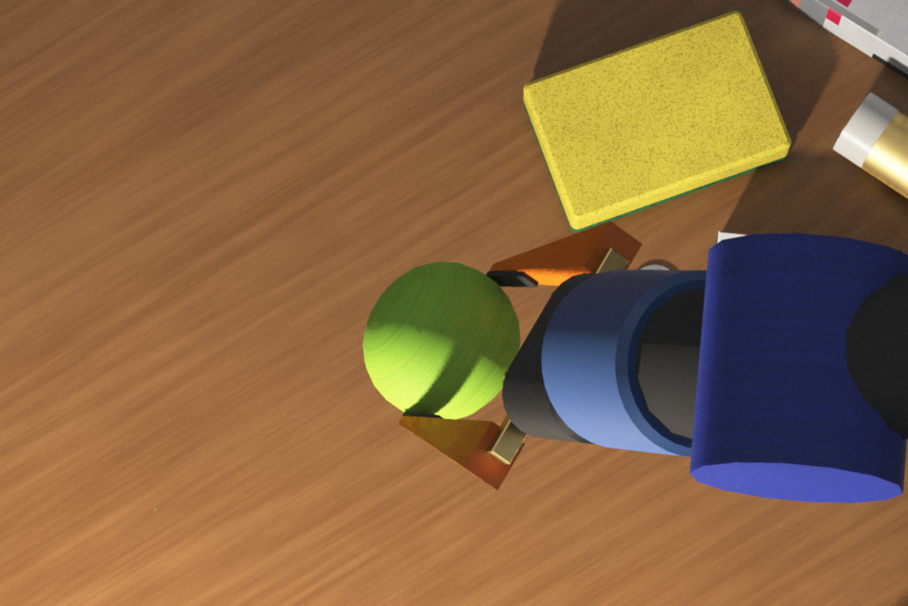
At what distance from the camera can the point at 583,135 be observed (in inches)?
67.17

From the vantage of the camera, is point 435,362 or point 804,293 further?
point 435,362

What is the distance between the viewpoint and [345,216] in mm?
1725

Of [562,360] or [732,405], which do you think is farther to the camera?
[562,360]

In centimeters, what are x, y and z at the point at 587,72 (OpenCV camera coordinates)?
(6.4, -11.1, 171.3)

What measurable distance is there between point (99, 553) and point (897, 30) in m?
0.457

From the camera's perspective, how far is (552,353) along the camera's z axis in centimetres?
120.6

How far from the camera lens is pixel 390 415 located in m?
1.704

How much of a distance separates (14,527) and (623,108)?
0.354 m

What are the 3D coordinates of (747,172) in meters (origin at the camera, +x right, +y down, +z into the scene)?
(0.143, -0.063, 1.726)

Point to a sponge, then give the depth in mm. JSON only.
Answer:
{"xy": [656, 121], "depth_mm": 1707}

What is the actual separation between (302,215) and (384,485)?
0.139 meters

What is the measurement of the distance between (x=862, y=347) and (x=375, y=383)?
328 mm

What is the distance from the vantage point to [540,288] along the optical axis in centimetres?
171.7

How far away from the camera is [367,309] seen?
1715 millimetres

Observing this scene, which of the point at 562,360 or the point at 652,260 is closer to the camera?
the point at 562,360

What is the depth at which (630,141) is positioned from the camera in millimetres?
1705

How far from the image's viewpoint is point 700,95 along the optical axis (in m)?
1.710
